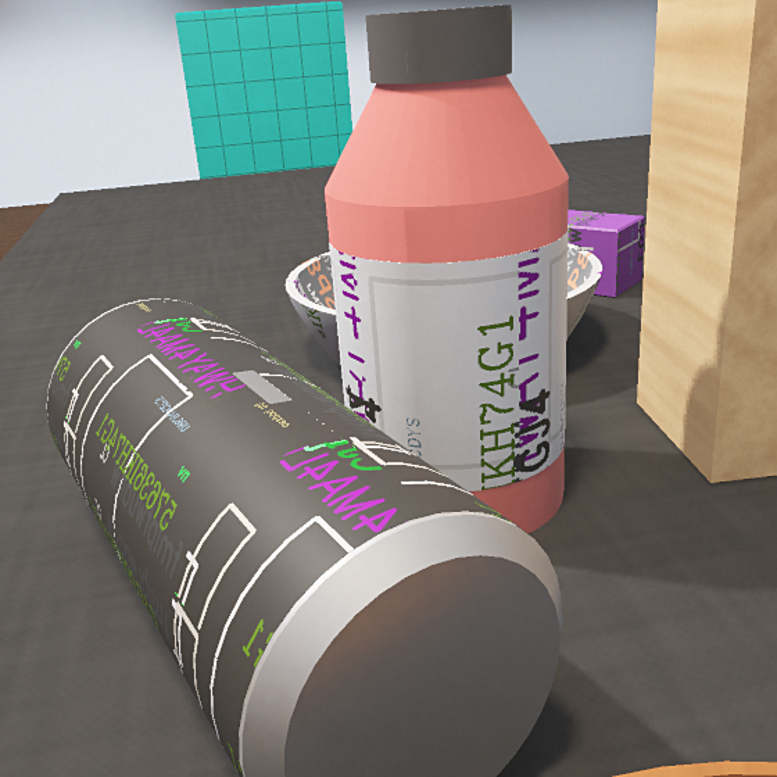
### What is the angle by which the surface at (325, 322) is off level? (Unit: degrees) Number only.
71

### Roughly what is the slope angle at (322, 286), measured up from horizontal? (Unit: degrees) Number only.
65

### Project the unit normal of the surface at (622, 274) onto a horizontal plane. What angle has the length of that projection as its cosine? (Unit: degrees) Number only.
0

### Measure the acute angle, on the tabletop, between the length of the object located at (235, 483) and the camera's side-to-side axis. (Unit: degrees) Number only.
59

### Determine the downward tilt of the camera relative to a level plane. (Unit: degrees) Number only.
24

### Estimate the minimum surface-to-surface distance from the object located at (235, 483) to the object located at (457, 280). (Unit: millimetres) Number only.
7

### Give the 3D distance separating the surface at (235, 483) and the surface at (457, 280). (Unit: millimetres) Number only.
67

